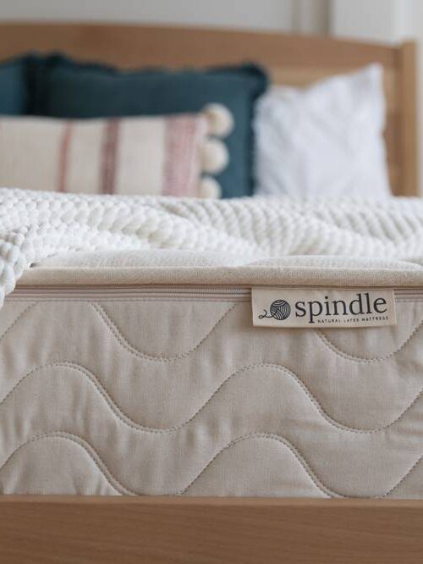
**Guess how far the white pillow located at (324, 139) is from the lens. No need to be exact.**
Around 2.5 meters

